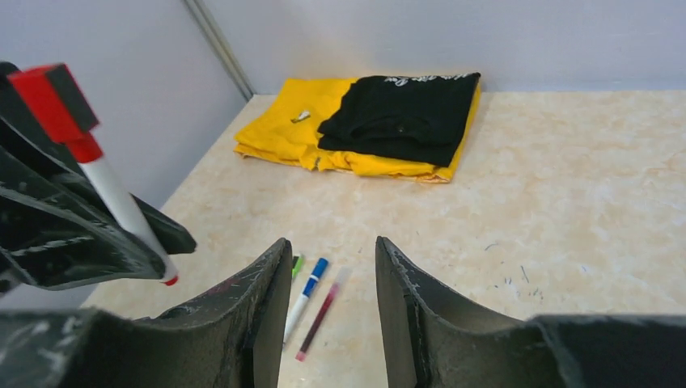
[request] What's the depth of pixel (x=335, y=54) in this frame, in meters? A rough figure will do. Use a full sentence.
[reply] Seen from the camera, pixel (x=335, y=54) lies at a depth of 0.79 meters.
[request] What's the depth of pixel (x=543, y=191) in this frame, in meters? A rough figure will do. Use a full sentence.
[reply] Seen from the camera, pixel (x=543, y=191) lies at a depth of 0.50 meters.
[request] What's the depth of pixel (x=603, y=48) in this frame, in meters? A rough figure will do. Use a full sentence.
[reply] Seen from the camera, pixel (x=603, y=48) lies at a depth of 0.55 meters.
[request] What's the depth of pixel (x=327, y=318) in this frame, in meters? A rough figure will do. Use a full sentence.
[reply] Seen from the camera, pixel (x=327, y=318) lies at a depth of 0.49 meters.
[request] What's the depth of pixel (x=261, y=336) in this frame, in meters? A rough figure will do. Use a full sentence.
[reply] Seen from the camera, pixel (x=261, y=336) lies at a depth of 0.09 meters.
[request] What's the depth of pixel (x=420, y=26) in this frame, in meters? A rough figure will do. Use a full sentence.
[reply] Seen from the camera, pixel (x=420, y=26) lies at a depth of 0.65 meters.
